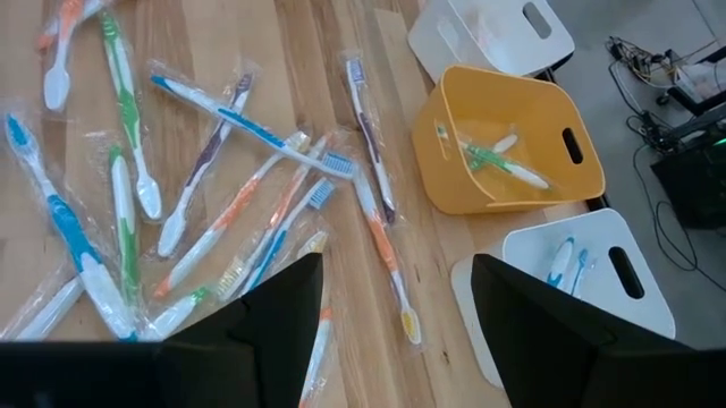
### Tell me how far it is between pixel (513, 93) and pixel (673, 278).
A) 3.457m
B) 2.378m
B)

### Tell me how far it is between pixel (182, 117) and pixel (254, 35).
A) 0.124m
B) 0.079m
A)

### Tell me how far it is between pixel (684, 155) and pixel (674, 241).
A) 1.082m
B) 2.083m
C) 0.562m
C)

